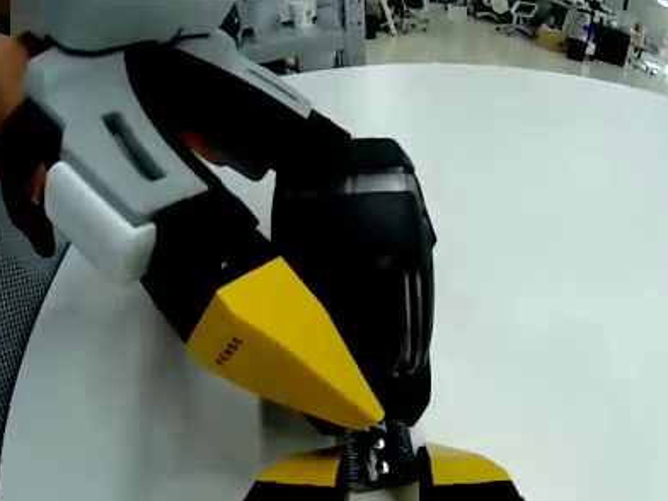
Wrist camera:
- Is point [152, 217] nearer to the camera than the end hook at [379, 450], or the other way round?
= point [152, 217]
- Estimate the camera's range to point [462, 89]. Answer in metres. A rough figure will do. Digits only.
= 0.35
- Point [617, 143] further away than point [149, 207]? (Y/N)
= Y
- What's the camera's distance to point [89, 312] in metres? A rough figure will do. Digits only.
= 0.18
